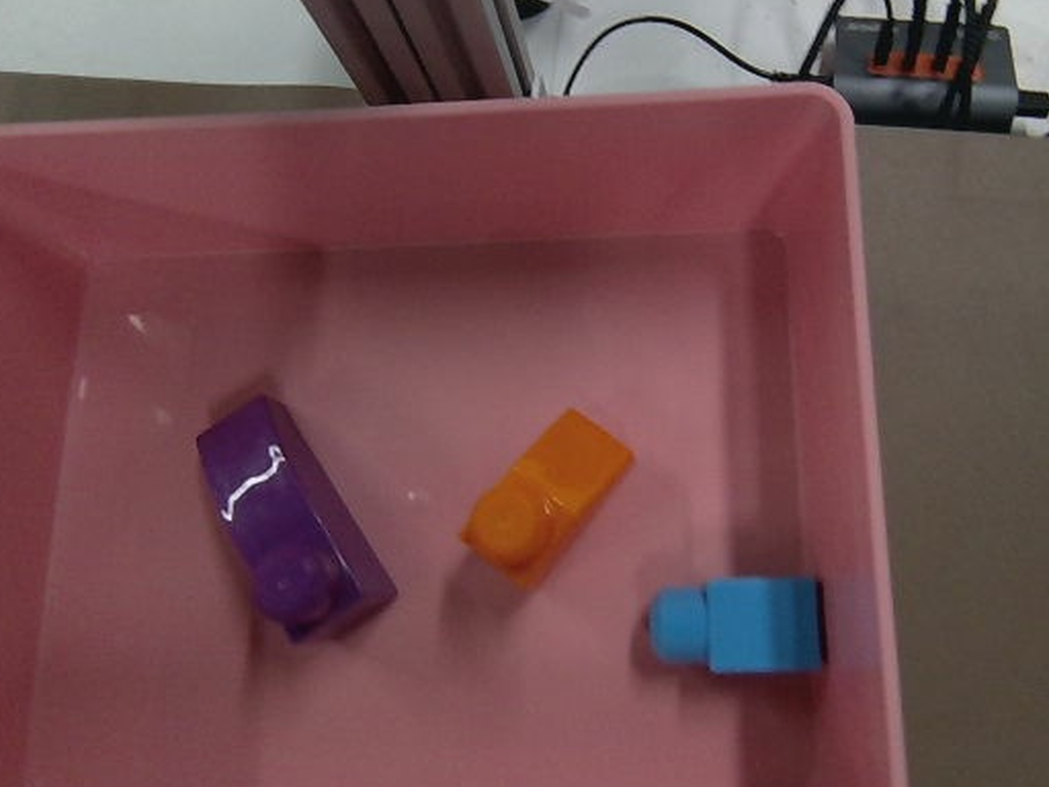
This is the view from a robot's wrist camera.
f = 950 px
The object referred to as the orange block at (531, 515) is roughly 6.3 cm long.
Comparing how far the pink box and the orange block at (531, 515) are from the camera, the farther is the pink box.
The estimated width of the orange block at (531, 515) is 3.3 cm.
